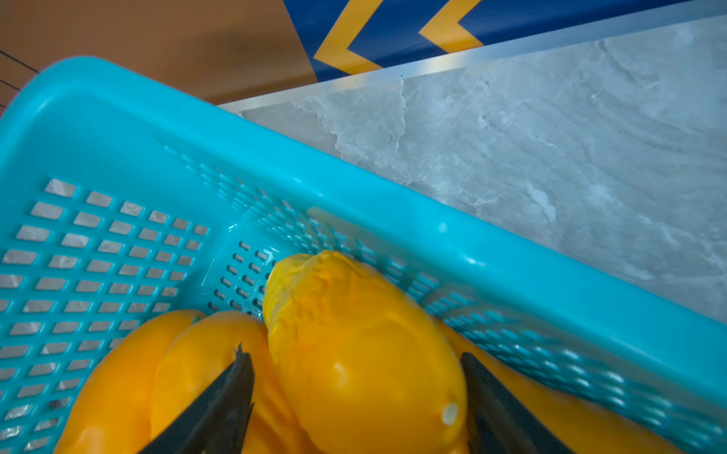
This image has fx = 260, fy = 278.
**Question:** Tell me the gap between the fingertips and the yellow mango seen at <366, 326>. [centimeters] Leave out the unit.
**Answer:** 2.9

